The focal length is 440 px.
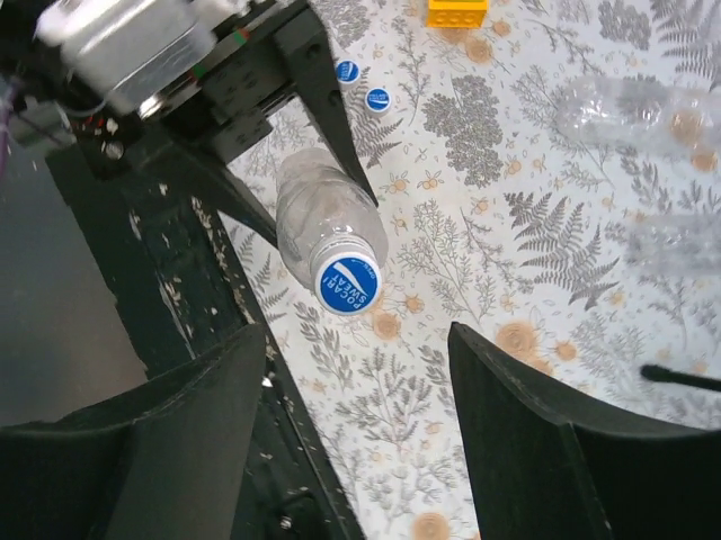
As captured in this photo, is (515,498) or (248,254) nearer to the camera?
(515,498)

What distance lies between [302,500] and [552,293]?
1.151 feet

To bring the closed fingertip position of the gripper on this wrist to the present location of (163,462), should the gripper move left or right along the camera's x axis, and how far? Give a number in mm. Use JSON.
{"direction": "left", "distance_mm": 31}

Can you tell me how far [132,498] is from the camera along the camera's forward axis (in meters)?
0.063

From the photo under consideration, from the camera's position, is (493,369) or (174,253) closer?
(493,369)

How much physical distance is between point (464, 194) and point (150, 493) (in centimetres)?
46.7

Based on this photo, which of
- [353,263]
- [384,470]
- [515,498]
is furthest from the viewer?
[384,470]

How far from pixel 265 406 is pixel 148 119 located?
35.2 centimetres

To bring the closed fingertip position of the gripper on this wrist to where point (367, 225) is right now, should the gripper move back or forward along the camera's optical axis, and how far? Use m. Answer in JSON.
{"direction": "forward", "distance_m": 0.075}

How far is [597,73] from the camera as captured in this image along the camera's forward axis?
504 mm

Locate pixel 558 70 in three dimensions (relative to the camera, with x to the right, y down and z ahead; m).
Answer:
(0.227, -0.236, 0.505)

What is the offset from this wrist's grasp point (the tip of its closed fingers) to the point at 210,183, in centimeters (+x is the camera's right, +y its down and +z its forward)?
(-7.6, -6.6, 7.8)

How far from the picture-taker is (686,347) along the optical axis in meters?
0.479

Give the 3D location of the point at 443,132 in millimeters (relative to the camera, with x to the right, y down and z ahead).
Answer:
(93, -161, 498)

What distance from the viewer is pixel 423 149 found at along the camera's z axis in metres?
0.497

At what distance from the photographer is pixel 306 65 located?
0.201 meters

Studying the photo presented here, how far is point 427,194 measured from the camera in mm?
493

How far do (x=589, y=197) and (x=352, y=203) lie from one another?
378mm

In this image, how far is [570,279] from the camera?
1.591 ft

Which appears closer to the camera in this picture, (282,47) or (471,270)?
(282,47)

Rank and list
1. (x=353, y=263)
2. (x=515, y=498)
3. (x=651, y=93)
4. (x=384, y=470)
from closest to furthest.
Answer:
(x=515, y=498), (x=353, y=263), (x=384, y=470), (x=651, y=93)

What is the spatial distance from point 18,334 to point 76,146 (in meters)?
0.218

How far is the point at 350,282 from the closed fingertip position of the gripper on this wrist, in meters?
0.043

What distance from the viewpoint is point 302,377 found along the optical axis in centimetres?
47.6

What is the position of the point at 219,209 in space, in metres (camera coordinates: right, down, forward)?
(-0.077, -0.036, 0.241)

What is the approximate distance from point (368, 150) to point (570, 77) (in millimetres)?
248

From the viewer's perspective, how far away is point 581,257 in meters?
0.487
